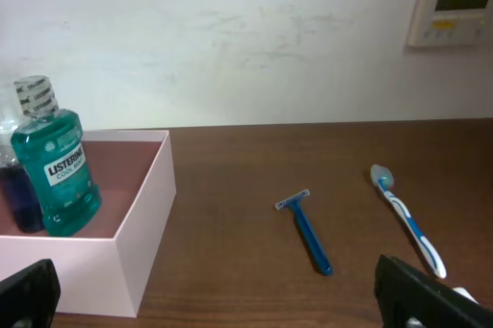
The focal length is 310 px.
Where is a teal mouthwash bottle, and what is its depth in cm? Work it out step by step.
Location: (47, 144)
Edges: (23, 164), (81, 146)
Apparent size = √((81 - 23)² + (164 - 146)²) = 61 px
True size ≈ 5.8 cm
Distance = focal length × true size / apparent size = 310 × 5.8 / 61 = 29.5 cm
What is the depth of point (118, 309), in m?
0.259
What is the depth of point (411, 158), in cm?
48.6
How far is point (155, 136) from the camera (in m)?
0.383
